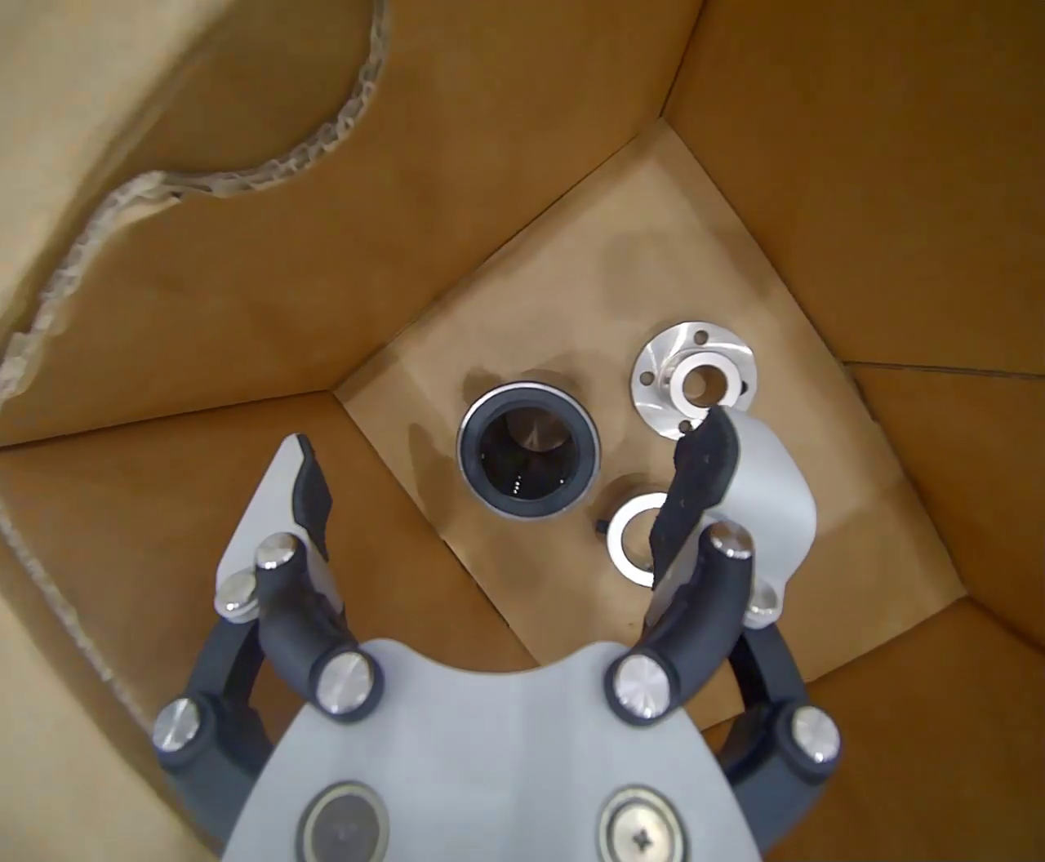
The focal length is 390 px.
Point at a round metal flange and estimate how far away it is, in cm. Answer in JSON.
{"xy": [709, 351], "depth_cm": 17.6}
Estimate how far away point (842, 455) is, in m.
0.180
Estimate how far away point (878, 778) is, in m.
0.139
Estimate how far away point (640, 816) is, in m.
0.045
